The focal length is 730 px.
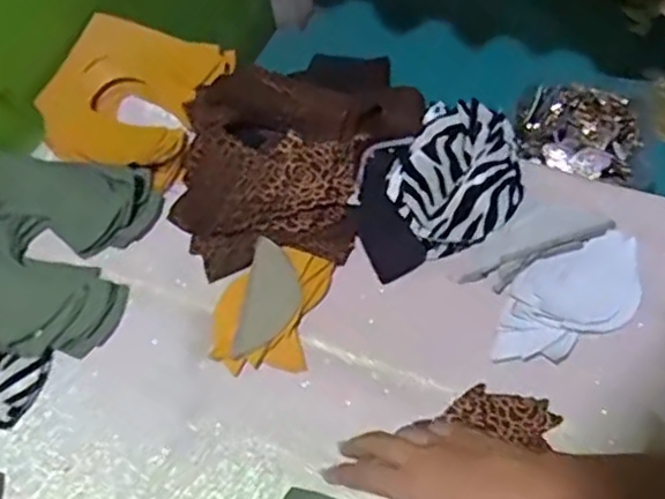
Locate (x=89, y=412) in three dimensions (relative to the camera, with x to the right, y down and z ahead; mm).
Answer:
(-181, 124, 587)

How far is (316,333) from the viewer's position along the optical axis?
0.60 m

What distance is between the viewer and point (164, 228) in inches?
26.41

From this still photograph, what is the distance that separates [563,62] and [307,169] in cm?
41.1

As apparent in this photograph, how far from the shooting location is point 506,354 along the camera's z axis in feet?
1.88

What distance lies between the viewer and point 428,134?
62.6 centimetres

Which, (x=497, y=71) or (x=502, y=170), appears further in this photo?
(x=497, y=71)

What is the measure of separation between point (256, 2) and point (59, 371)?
1.727ft

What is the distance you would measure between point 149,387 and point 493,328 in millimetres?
274

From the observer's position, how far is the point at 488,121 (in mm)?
623

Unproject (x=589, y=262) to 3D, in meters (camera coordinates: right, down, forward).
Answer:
(0.219, 0.011, 0.594)

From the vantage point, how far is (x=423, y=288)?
0.61 meters

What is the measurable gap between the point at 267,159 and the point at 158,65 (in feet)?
0.54

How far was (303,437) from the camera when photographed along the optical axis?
0.56 meters

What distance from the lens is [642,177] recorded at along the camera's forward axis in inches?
30.34

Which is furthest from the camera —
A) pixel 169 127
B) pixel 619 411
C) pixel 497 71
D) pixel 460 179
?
pixel 497 71

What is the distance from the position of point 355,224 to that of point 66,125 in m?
0.28

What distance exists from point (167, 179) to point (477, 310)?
1.007 feet

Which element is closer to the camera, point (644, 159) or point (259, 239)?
point (259, 239)

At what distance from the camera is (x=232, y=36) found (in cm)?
93.6

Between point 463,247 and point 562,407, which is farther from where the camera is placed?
point 463,247

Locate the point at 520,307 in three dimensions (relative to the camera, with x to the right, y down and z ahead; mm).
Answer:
(153, 47, 576)

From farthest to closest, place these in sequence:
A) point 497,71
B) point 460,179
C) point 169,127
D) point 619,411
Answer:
point 497,71 → point 169,127 → point 460,179 → point 619,411
